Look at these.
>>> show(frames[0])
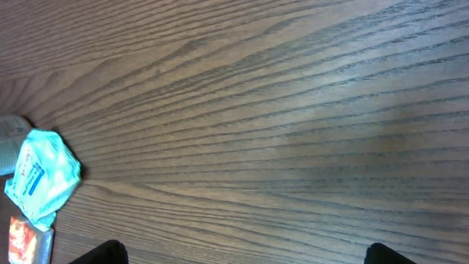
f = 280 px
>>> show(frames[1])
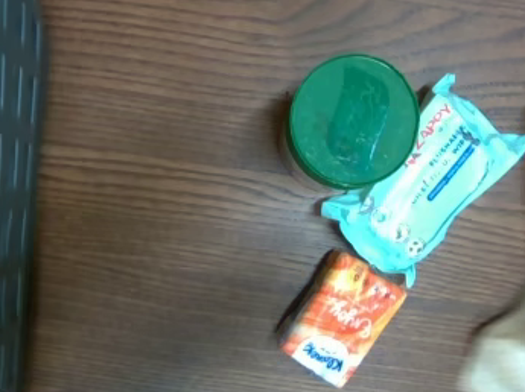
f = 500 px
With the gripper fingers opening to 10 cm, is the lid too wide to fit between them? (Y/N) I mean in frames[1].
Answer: N
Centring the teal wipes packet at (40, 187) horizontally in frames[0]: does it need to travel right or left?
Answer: right
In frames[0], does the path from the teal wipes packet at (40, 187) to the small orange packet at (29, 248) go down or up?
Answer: down
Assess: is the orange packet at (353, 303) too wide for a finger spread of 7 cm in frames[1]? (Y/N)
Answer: N
